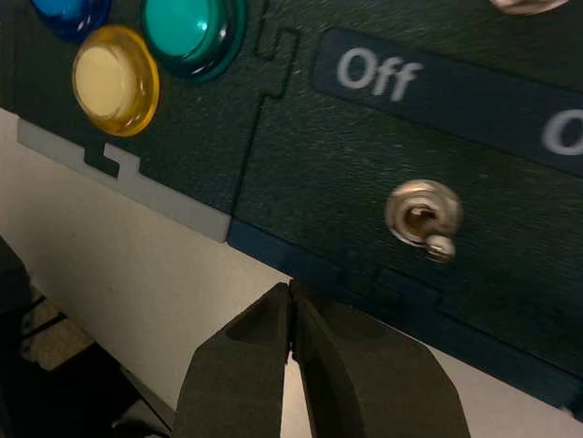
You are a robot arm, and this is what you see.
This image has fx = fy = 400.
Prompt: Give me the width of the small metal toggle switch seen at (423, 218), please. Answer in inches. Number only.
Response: 0.7

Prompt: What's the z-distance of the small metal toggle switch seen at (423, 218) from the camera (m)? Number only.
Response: 0.096

